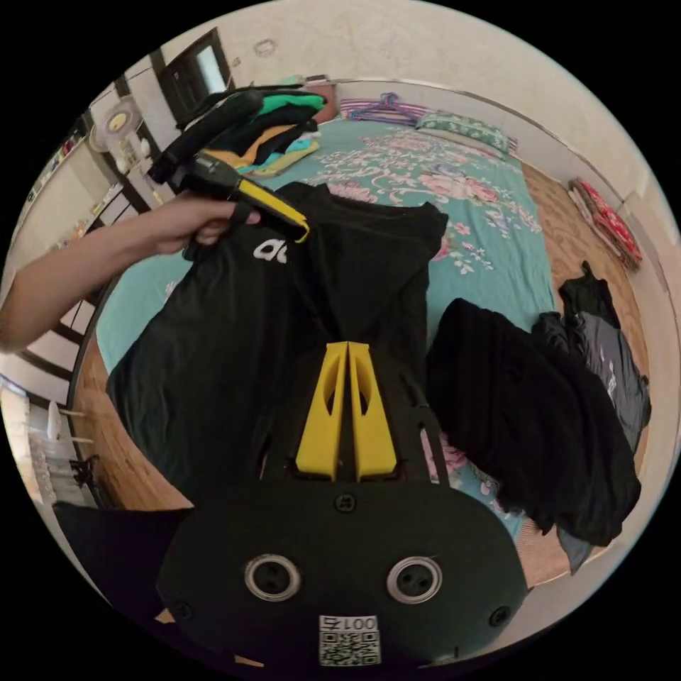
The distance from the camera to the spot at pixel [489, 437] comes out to 16.7 centimetres.
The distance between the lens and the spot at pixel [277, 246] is 35.2 centimetres.
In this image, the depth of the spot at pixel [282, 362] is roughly 26.6 centimetres.
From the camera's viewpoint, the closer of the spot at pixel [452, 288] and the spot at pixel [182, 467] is the spot at pixel [182, 467].
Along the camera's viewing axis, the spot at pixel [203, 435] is 22.8 centimetres out.
